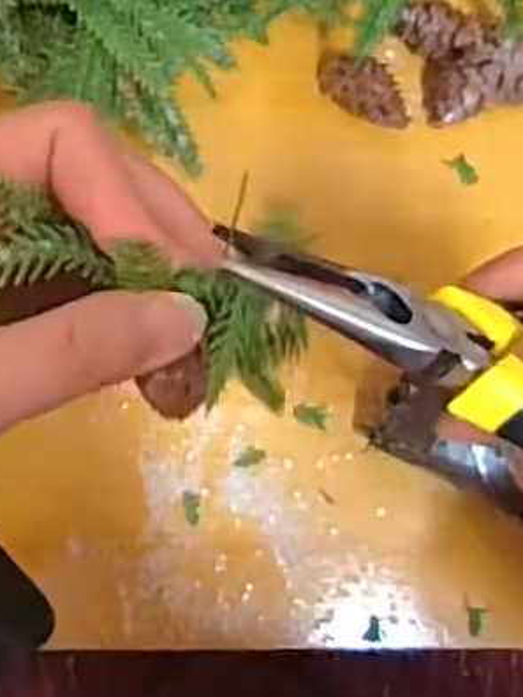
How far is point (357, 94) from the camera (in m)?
0.39
